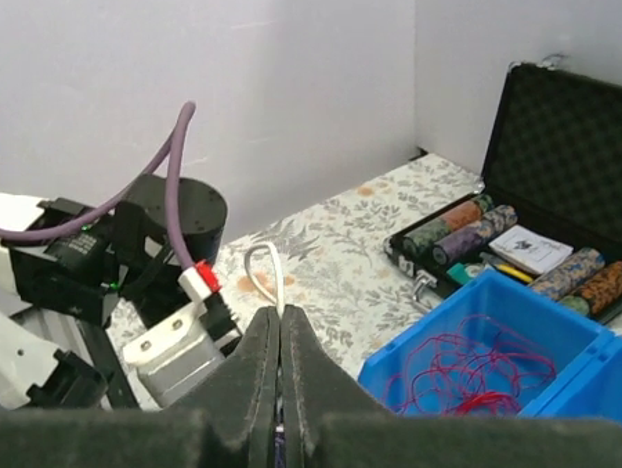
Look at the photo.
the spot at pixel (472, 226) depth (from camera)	82.9 cm.
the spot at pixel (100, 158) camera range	79.7 cm.
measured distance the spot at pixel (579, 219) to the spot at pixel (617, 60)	21.9 cm.
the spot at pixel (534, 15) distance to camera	81.6 cm.
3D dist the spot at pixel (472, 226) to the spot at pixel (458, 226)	2.1 cm.
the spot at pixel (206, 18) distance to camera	79.2 cm.
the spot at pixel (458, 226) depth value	83.9 cm.
